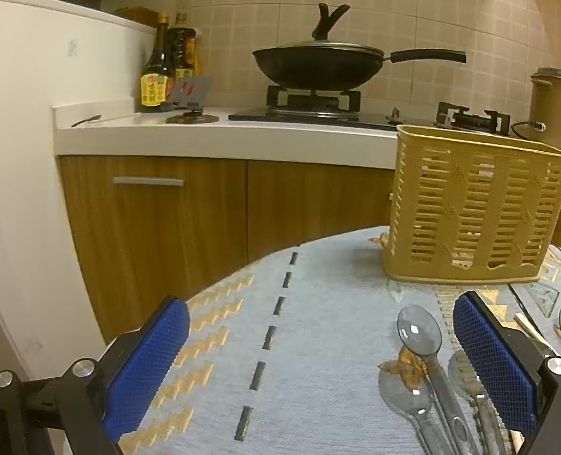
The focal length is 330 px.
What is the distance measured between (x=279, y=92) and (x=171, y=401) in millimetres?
733

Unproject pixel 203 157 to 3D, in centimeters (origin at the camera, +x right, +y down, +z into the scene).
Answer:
(-12.0, -10.6, 49.2)

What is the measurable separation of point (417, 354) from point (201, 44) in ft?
3.508

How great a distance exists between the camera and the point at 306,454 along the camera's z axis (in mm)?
151

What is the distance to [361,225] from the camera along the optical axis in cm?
51.2

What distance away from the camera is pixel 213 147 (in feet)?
1.586

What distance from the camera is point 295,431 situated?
0.547 feet

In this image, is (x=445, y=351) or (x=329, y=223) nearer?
(x=445, y=351)

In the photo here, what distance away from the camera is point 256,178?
1.667 feet

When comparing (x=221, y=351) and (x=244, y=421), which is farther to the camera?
(x=221, y=351)

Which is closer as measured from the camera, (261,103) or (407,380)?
(407,380)

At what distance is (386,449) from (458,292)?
0.608 feet

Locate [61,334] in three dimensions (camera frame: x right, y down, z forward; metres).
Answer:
(-0.466, 0.229, 0.560)

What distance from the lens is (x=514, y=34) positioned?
0.793 meters

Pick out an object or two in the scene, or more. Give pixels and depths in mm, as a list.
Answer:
- yellow slotted utensil basket [475, 208]: 259 mm
- black wok [322, 65]: 605 mm
- kitchen counter [224, 136]: 475 mm

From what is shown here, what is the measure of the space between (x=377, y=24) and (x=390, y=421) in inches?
41.63

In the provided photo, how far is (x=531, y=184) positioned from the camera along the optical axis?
0.777 ft

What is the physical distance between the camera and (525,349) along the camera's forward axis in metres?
0.066
